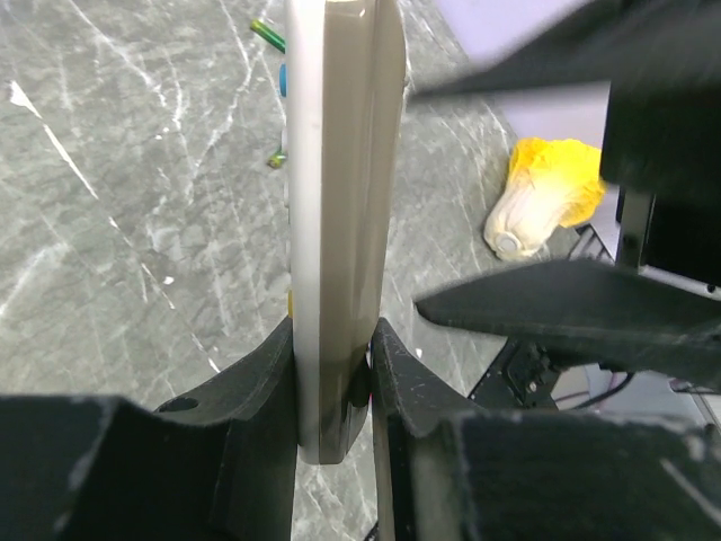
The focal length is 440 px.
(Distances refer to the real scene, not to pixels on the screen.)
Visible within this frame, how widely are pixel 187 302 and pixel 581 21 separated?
0.30m

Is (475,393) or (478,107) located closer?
(475,393)

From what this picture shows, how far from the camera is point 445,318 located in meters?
0.12

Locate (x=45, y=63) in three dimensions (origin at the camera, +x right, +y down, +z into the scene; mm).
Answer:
(-233, -155, 324)

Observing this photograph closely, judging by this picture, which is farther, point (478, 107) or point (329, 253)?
point (478, 107)

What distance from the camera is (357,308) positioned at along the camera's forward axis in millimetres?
102

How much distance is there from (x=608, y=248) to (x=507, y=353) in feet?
1.22

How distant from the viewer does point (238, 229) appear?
0.37 meters

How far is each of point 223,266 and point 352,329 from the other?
10.79 inches

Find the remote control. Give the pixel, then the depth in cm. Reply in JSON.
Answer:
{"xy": [338, 192], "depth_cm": 8.2}

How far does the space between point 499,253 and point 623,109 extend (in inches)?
16.65

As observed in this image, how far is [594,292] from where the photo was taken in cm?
12.5

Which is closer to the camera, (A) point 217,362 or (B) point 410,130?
(A) point 217,362

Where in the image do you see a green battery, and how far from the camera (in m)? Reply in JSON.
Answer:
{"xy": [266, 33], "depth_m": 0.453}

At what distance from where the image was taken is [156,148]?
1.156 feet

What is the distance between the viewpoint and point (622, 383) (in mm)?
621

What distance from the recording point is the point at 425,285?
1.571 feet

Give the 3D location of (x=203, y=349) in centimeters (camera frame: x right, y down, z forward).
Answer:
(-11.5, 5.7, 32.5)

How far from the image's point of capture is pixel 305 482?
1.111 ft
